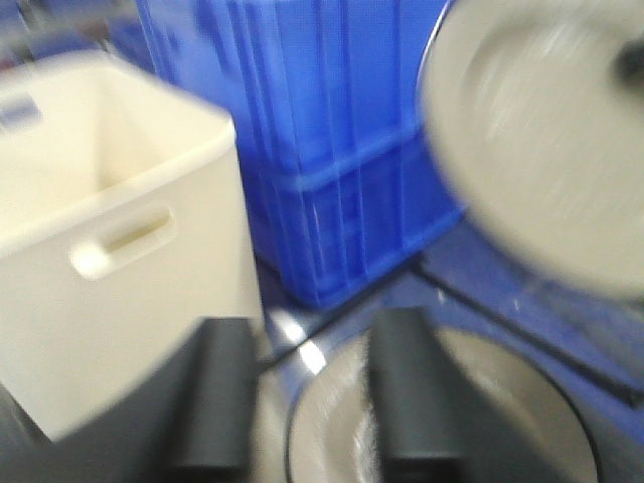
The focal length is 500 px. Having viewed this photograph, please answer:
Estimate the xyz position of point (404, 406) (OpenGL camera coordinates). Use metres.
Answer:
(0.015, -0.030, -0.080)

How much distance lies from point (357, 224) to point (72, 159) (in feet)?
1.284

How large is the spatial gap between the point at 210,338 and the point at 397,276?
0.508 m

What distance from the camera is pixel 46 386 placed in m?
0.386

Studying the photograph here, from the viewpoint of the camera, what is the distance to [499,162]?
0.322 meters

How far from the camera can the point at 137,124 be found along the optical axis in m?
0.589

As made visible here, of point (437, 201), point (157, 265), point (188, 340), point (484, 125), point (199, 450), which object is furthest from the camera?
point (437, 201)

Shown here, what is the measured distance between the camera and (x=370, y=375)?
0.093 metres

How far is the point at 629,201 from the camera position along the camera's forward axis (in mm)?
284

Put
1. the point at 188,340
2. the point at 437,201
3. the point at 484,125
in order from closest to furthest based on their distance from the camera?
the point at 188,340
the point at 484,125
the point at 437,201

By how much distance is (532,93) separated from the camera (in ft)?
1.073

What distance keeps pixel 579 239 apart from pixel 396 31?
10.64 inches

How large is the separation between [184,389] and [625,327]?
53.7 cm

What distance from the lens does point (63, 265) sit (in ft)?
1.118

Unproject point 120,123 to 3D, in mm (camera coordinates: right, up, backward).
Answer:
(-238, 120, -626)

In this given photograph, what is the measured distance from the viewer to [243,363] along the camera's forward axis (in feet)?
0.313

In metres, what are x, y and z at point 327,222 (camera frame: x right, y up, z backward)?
(0.018, -0.004, -0.508)

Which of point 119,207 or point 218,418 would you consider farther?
point 119,207

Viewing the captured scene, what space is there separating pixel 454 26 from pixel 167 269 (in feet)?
0.901

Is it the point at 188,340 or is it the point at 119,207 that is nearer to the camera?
the point at 188,340

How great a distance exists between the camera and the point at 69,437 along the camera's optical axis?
0.224 feet

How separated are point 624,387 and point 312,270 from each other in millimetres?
307

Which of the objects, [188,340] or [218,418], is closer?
[218,418]
